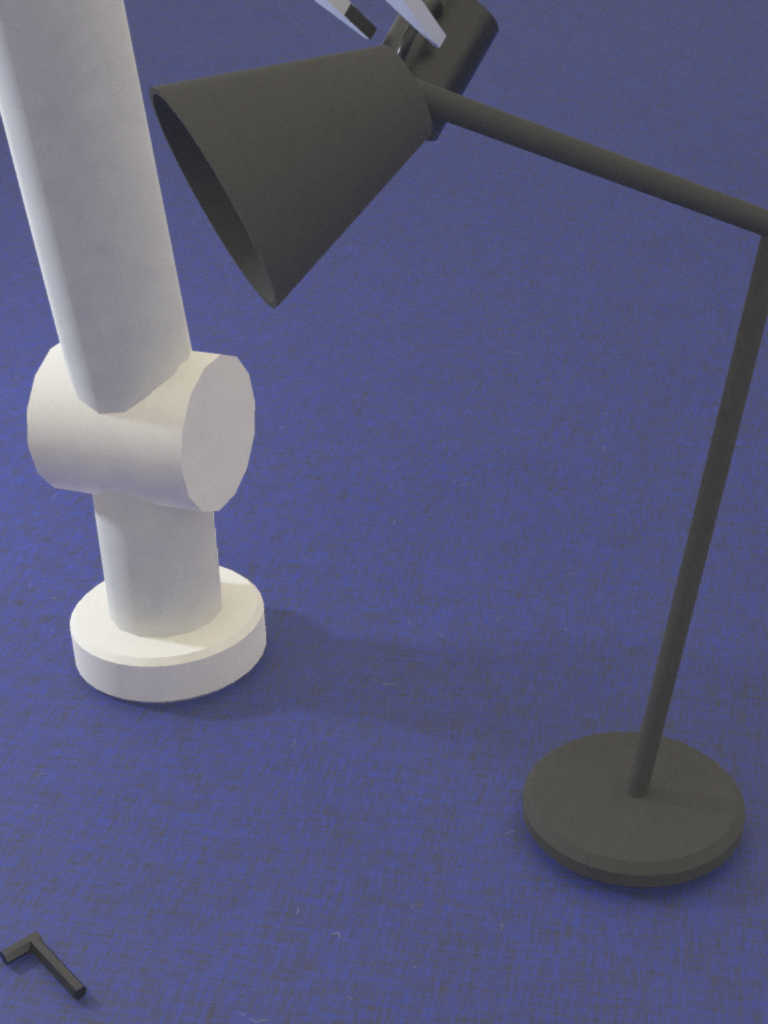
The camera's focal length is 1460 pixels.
What depth would a depth sensor at the camera report for the hex key seen at <47, 960> in cm? Roughly is fine. Leave out the unit.
74
What depth would a depth sensor at the camera report for the spot at <741, 834> in cm? Roughly is fine. Leave out the unit.
80
What depth would a depth sensor at the camera report for the spot at <535, 551> in cm? Roughly is fine. Leave out the unit.
110
What depth would a depth sensor at the camera report for the spot at <619, 193> in cm? Roughly is fine. Leave out the unit.
191
